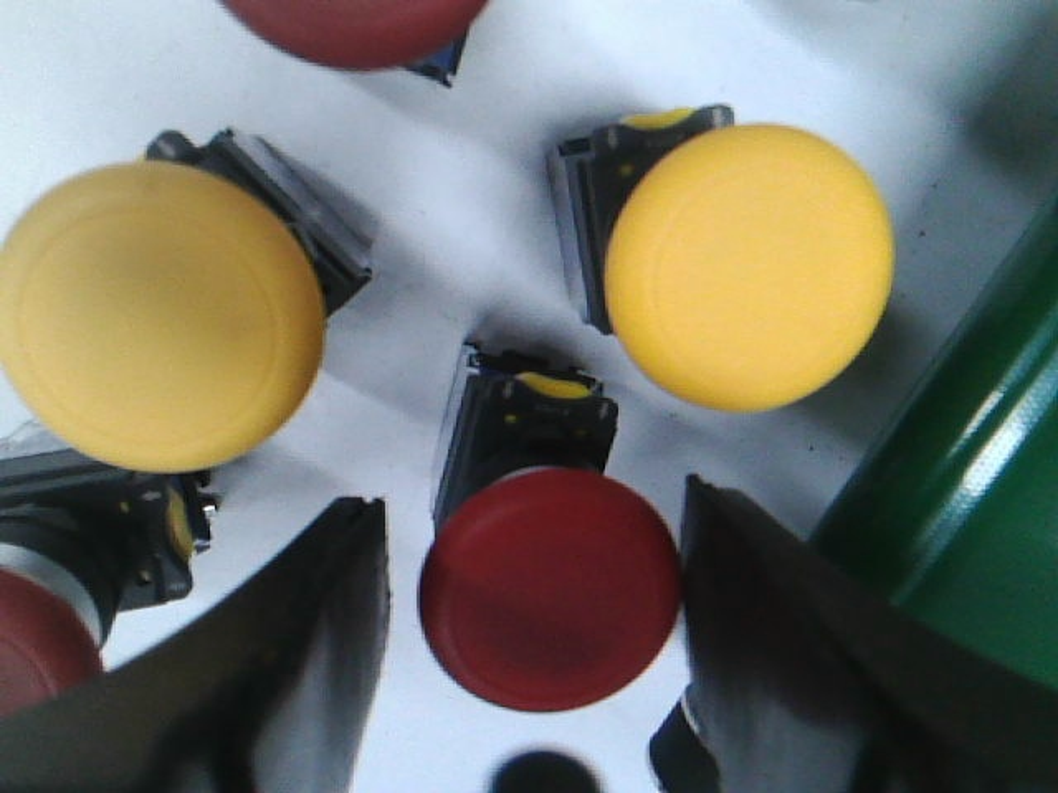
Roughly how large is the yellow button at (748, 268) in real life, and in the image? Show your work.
Real span ≈ 3.7 cm
Opposite edges: (677, 393), (821, 141)
Apparent span = √((821 − 677)² + (393 − 141)²) = 290 px
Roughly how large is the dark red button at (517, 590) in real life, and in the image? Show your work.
Real span ≈ 3.8 cm
Opposite edges: (420, 590), (678, 590)
Apparent span = 678 − 420 = 258 px
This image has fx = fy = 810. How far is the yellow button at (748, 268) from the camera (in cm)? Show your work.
Distance from the camera = focal length × real span ÷ apparent span = 810 × 3.7 ÷ 290 = 10.3 cm
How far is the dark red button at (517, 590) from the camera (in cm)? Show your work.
Distance from the camera = focal length × real span ÷ apparent span = 810 × 3.8 ÷ 258 = 11.9 cm
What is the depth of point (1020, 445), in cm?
12.6
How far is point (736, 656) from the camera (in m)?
0.10
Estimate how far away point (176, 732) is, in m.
0.06
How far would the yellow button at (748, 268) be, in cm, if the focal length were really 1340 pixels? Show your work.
Distance from the camera = focal length × real span ÷ apparent span = 1340 × 3.7 ÷ 290 = 17.1 cm
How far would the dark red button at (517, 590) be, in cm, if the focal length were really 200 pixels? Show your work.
Distance from the camera = focal length × real span ÷ apparent span = 200 × 3.8 ÷ 258 = 2.9 cm
